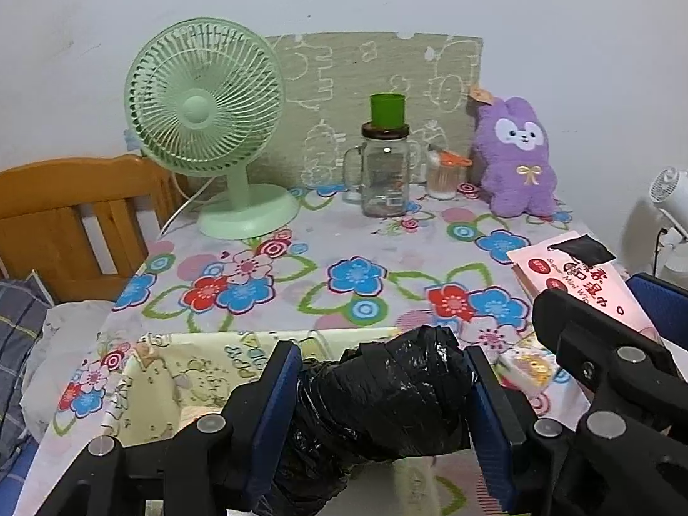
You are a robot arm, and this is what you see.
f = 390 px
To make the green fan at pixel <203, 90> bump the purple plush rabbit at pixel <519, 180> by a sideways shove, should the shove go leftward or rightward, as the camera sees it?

Rightward

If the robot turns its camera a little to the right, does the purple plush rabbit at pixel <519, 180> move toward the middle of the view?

Yes

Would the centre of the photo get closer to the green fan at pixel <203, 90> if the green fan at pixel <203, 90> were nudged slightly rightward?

Yes

